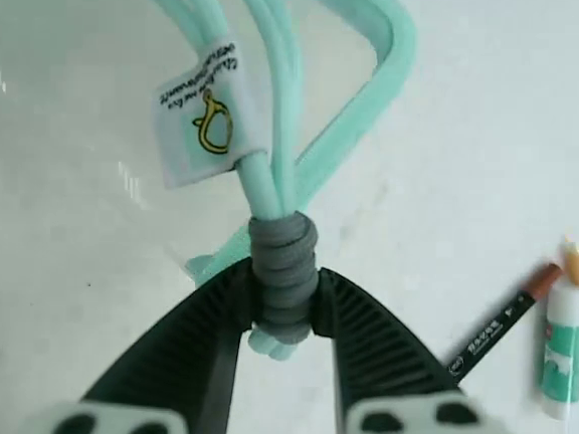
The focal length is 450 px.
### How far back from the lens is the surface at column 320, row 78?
25.0 cm

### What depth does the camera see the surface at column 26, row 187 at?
23.8 cm

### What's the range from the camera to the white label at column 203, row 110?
12.4 cm

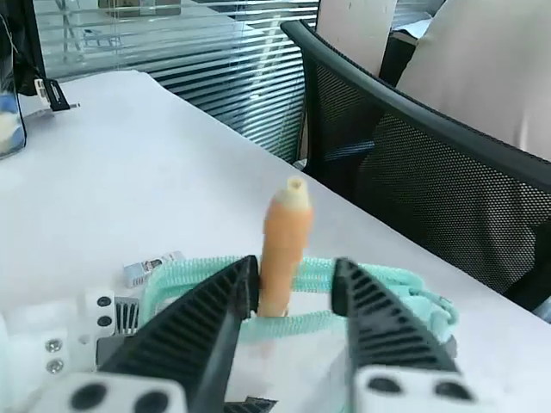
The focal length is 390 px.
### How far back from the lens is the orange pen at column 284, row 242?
13.1 cm

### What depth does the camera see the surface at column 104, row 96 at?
60.5 cm

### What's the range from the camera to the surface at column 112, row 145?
51.9 cm

